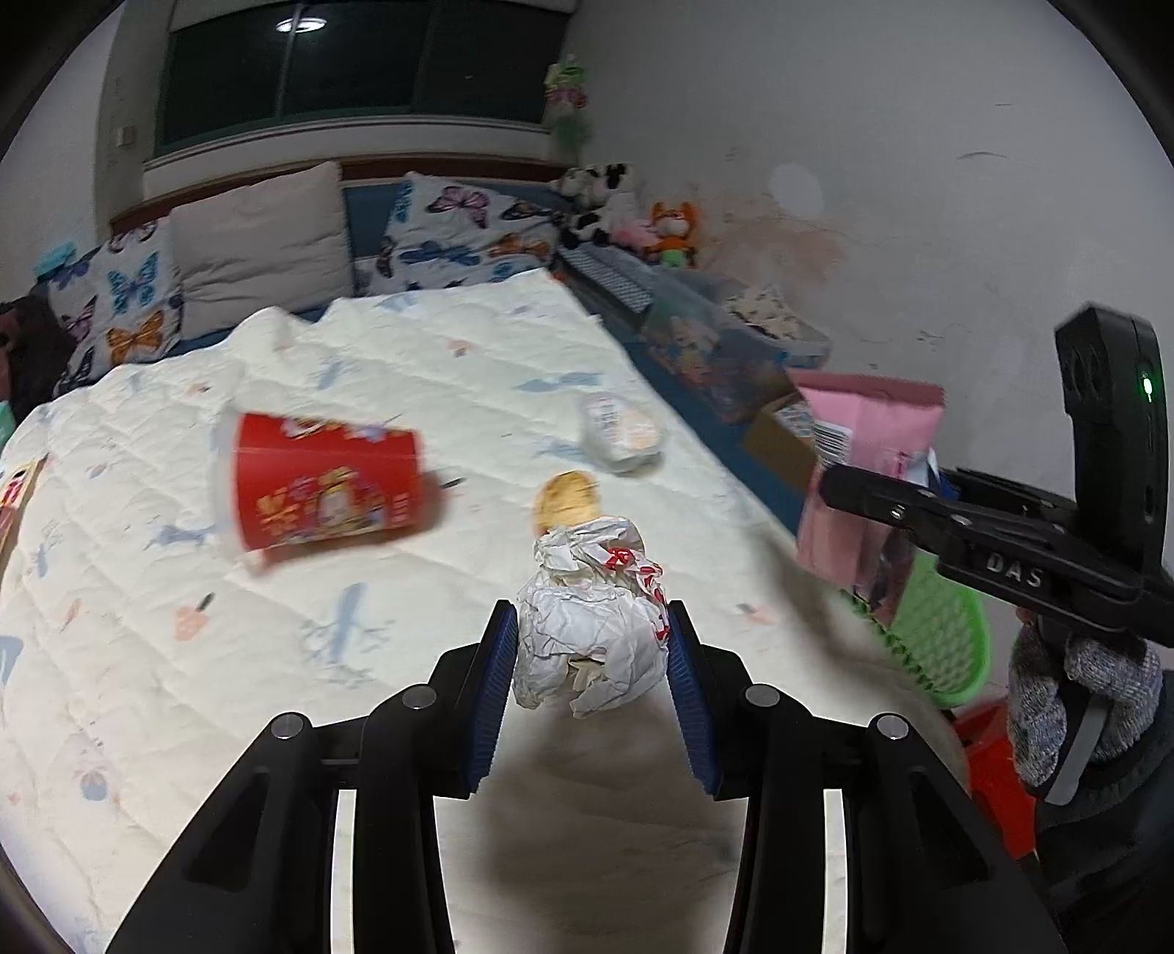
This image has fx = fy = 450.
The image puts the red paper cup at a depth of two hundred three millimetres.
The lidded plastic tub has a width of sixty-four millimetres.
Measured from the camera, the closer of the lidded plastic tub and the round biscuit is the round biscuit.
